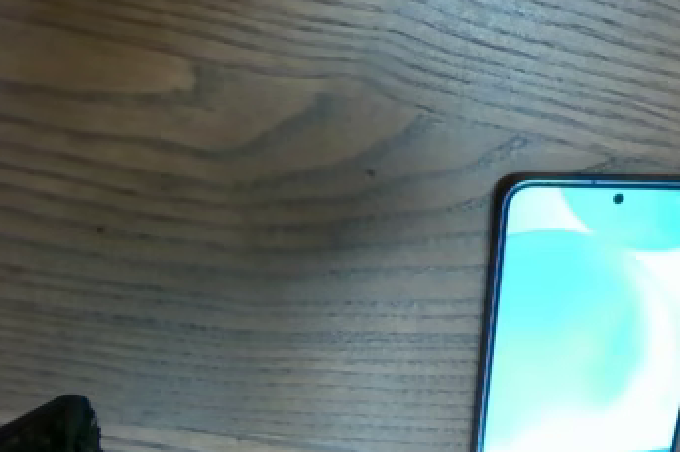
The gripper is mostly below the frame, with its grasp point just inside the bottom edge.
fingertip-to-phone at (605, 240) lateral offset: Right: 0.061 meters
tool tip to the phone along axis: 0.110 meters
